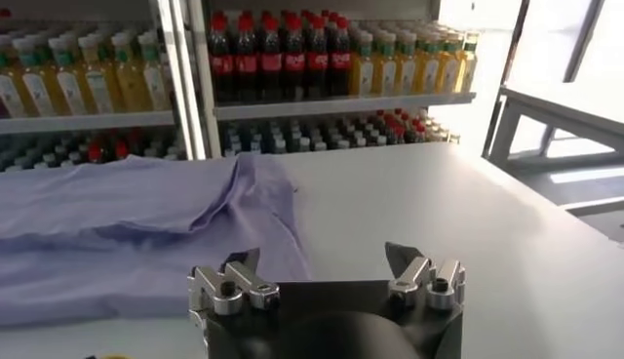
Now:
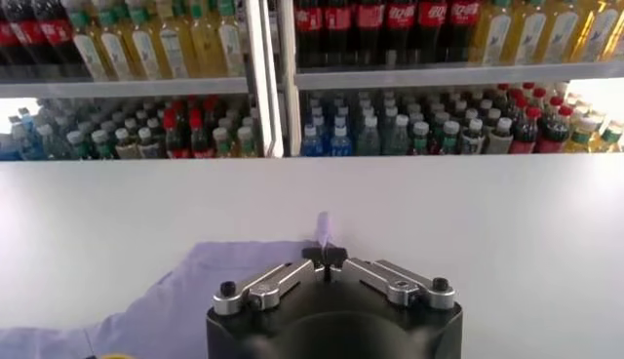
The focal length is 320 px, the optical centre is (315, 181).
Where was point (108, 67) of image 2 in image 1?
[29, 105]
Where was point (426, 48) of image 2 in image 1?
[316, 86]
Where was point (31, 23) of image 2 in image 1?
out of view
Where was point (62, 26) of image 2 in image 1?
out of view
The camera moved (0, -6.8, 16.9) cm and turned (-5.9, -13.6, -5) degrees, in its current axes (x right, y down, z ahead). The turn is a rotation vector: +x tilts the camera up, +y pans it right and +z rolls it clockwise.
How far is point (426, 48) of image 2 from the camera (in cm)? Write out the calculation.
In image 1: (316, 86)
Lens distortion: small
Corrected for the turn = (316, 86) rotated by (5.9, 13.6, 5) degrees = (406, 49)
Disparity in x = 406 - 426 = -20 px
Pixels from centre = 406 - 315 = 91 px
Depth = (focal length * move right - pixels from centre * move ahead) / disparity = (320 * 0 - 91 * 16.9) / (-20) = (0 - 1537.9) / (-20) = -1537.9 / (-20) = 76.9 cm
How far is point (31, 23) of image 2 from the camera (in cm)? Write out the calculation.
In image 1: out of view, so can't triangulate
Depth by eye ~ 76.7 cm
